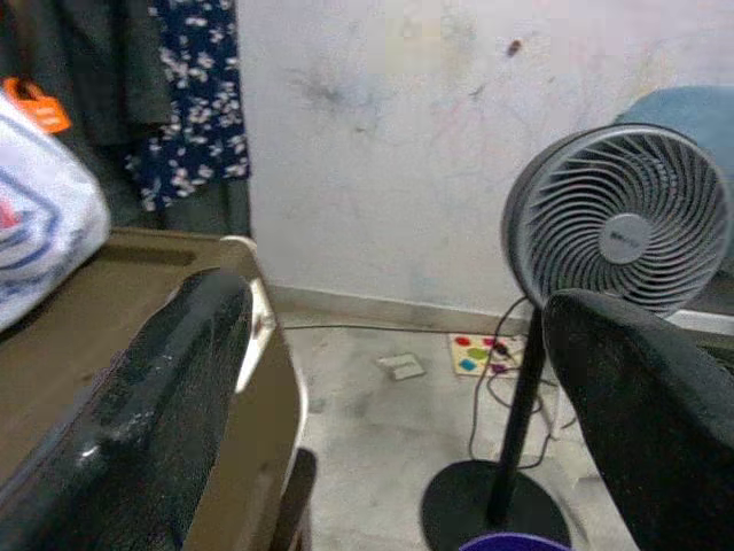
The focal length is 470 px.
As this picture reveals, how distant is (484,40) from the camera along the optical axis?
3.825ft

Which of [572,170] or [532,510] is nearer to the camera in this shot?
[572,170]

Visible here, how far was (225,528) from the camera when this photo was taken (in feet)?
0.997

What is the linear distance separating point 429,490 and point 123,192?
854 mm

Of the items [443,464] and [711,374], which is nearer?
[711,374]

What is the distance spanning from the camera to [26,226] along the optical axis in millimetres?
284

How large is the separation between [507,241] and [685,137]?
23.1 cm

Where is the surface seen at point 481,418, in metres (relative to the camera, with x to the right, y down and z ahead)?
(0.281, 0.359, 1.180)

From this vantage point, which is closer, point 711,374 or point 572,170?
point 711,374

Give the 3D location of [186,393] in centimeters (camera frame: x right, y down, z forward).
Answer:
(-2.6, 1.6, 6.6)

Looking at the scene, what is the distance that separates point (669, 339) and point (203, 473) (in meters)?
0.078

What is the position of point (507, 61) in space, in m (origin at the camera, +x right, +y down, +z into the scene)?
(0.349, -0.546, 1.178)

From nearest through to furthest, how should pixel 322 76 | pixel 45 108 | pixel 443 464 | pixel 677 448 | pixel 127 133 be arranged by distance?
pixel 677 448 → pixel 45 108 → pixel 127 133 → pixel 443 464 → pixel 322 76

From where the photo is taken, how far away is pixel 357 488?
986 millimetres

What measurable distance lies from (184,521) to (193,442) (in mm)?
13

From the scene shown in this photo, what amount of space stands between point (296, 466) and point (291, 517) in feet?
0.208

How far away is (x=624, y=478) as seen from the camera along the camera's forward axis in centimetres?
7.5

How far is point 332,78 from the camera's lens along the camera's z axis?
1.260 meters

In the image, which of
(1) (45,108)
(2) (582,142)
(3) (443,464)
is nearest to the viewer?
(2) (582,142)

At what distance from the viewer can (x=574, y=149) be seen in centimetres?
53.0

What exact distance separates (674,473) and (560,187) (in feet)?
1.744

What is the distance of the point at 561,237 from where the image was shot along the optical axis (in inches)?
22.36

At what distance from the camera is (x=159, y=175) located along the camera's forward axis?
0.904 meters
